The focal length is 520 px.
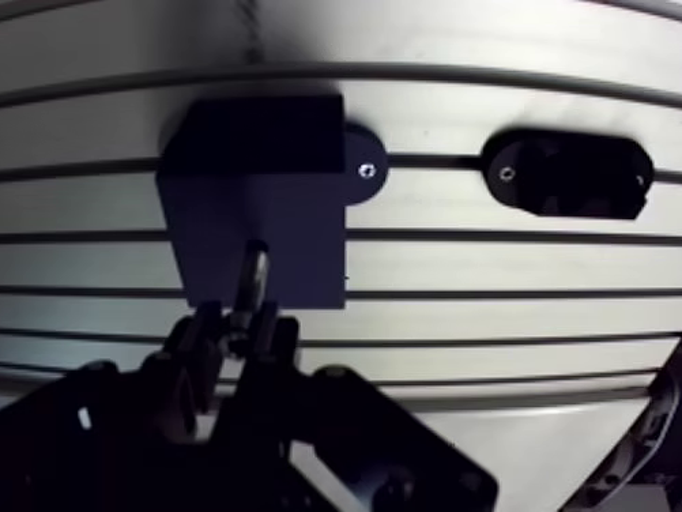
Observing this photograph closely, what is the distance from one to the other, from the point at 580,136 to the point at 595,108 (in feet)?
0.060

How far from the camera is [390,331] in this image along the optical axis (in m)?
0.358

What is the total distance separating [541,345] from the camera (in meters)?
0.372

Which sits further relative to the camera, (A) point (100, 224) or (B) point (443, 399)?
(B) point (443, 399)

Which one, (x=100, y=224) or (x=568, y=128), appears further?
(x=100, y=224)

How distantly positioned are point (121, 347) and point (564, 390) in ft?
1.217

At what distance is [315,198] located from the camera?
0.660ft

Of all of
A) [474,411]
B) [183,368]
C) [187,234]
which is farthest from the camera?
[474,411]

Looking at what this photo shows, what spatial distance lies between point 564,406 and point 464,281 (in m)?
0.187

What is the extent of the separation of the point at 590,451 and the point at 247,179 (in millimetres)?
461

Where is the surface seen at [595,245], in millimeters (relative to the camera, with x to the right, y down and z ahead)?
(163, -7, 306)

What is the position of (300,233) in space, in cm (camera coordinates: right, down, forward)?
(-1.7, -0.9, 21.2)

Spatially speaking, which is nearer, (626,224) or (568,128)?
(568,128)

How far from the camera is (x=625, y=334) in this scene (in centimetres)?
36.5

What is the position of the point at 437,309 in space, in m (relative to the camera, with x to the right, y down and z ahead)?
(0.065, 0.036, 0.345)

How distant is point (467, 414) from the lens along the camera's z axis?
41.6 cm

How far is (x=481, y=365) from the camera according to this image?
386 mm

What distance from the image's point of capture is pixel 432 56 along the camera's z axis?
0.229m

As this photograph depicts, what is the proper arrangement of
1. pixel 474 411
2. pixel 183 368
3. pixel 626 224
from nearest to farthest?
1. pixel 183 368
2. pixel 626 224
3. pixel 474 411

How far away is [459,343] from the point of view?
1.224 ft

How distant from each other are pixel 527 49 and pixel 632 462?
1.514 feet

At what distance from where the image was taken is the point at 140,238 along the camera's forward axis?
306 millimetres
